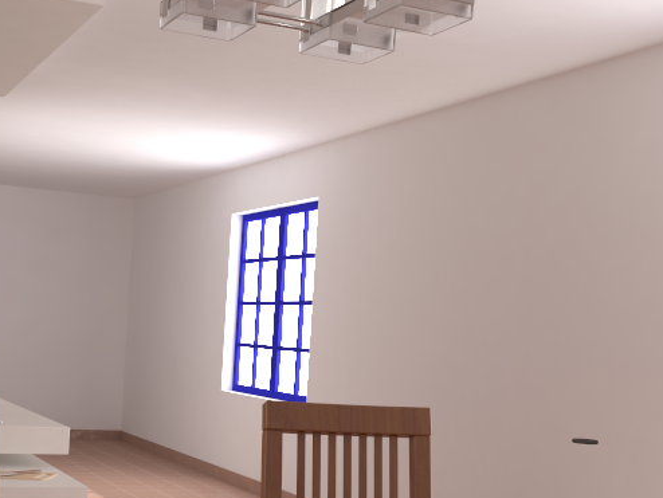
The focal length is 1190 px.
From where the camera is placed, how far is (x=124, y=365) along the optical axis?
12317 mm

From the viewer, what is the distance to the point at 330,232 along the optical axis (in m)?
7.92

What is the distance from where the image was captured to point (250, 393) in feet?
30.4

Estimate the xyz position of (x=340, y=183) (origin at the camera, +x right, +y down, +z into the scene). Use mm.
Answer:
(58, -426, 7851)

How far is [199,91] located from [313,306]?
6.49ft

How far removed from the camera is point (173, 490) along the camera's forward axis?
8.63 meters

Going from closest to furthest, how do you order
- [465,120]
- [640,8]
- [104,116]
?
[640,8], [465,120], [104,116]

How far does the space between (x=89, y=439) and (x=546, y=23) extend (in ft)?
27.8

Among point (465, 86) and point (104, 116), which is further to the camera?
point (104, 116)

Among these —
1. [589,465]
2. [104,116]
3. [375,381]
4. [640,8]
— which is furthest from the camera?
[104,116]

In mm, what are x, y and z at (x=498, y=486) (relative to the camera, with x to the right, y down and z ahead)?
(830, 1178, 5824)

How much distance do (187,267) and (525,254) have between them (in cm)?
534

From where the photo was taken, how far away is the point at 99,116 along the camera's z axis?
764 cm

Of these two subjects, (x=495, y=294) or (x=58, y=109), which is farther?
(x=58, y=109)

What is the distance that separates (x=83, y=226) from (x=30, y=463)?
7964 mm

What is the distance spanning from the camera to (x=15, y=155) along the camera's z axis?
9.68 metres

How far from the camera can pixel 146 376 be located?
37.9ft

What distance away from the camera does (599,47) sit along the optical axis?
16.9 feet

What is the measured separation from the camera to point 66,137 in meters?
8.60

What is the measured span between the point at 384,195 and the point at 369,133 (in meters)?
0.48

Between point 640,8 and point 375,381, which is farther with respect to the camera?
point 375,381

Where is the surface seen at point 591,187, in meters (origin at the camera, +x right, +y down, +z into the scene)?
(1.17, -0.28, 5.39)

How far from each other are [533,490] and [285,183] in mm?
3785
